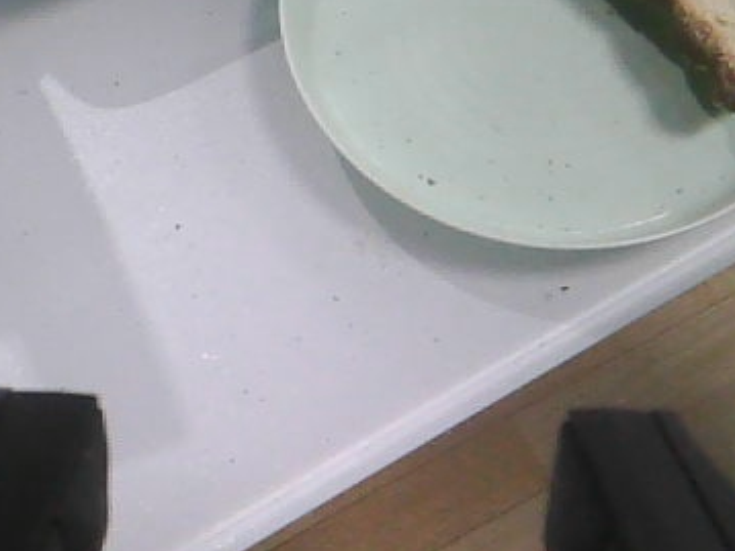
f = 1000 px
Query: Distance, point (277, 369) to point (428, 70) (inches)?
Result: 5
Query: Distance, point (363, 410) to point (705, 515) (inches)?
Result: 9
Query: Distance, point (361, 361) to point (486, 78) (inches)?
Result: 4
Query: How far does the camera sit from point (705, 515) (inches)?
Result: 4
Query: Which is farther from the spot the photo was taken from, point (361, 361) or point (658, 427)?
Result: point (361, 361)
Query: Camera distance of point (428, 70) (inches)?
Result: 13
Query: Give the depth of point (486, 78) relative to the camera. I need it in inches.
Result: 13
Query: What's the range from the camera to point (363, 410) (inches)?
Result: 12
